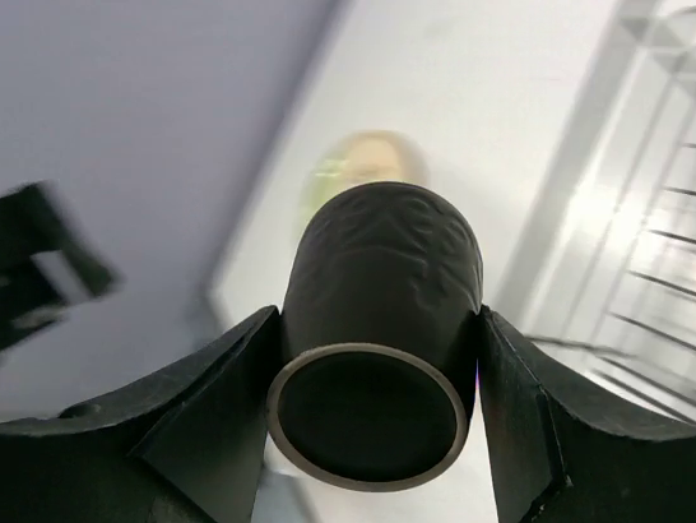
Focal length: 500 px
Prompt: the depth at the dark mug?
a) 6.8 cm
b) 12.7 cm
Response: b)

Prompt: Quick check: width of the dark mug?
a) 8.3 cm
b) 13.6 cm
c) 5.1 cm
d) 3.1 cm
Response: c)

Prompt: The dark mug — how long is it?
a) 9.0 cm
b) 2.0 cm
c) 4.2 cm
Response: a)

